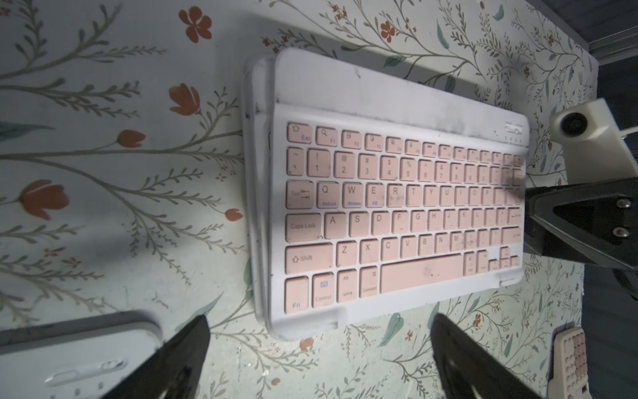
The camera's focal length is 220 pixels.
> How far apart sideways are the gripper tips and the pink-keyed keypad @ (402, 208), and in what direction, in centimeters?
I'd say 5.6 cm right.
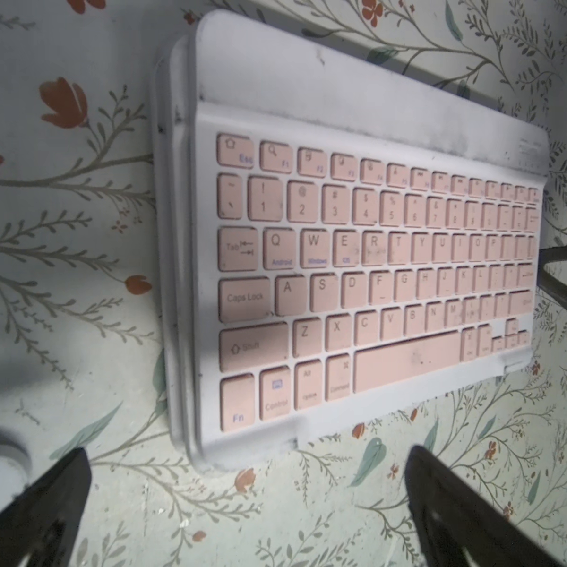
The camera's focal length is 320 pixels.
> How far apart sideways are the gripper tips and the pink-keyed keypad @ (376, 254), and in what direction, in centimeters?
I'd say 5.9 cm right.
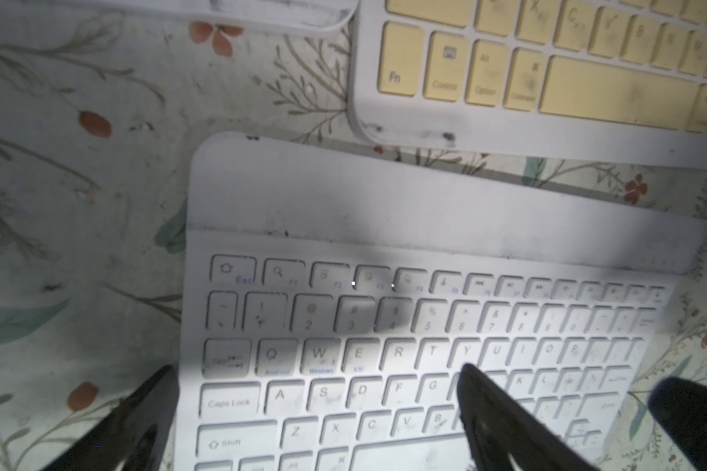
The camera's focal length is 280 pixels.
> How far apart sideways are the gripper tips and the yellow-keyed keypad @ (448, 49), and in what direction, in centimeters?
I'd say 4.4 cm right.
